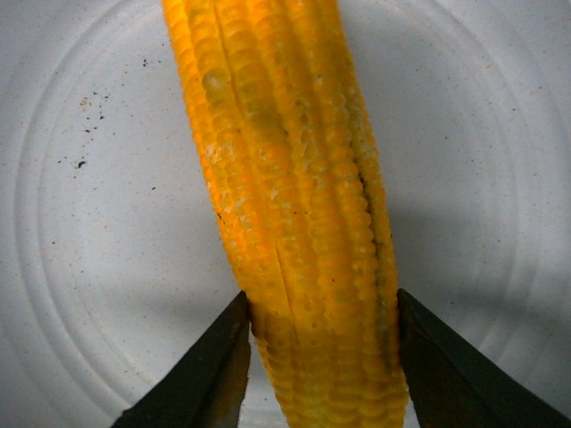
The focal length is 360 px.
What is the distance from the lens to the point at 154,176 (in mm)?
129

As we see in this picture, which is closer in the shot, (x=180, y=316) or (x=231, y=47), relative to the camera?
(x=231, y=47)

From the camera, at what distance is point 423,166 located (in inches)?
4.82

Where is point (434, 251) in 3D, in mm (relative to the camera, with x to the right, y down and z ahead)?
(51, 11, 123)

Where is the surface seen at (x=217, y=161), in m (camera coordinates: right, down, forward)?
(-0.017, -0.014, 0.087)

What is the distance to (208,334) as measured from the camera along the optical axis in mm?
77

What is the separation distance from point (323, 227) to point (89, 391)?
0.369 feet

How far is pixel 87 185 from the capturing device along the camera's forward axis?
0.130 meters

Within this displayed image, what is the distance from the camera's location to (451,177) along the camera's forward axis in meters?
0.122

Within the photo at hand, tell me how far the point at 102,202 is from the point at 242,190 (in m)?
0.074

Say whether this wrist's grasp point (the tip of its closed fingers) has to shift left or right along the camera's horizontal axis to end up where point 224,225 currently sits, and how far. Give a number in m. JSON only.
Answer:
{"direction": "left", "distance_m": 0.024}

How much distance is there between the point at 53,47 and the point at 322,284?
120 millimetres

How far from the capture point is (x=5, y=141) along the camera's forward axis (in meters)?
0.121

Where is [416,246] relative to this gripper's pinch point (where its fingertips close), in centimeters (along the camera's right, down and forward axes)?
(3.7, -1.3, 2.3)

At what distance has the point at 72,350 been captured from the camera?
0.427 feet

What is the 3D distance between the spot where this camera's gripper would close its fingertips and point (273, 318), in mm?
16

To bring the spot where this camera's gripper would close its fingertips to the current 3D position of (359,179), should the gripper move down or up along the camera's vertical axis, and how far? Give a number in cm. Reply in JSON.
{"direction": "up", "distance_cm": 3.2}

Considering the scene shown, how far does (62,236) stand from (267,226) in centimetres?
9.1

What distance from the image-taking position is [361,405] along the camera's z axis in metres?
0.088

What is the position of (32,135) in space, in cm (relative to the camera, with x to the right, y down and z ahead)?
(-9.0, -2.9, 12.4)

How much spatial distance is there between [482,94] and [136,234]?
0.130 metres

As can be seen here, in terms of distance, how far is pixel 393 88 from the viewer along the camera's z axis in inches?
4.80

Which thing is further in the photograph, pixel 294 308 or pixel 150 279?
pixel 150 279

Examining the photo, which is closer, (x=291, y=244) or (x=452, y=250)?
(x=291, y=244)

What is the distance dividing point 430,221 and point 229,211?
7.3cm
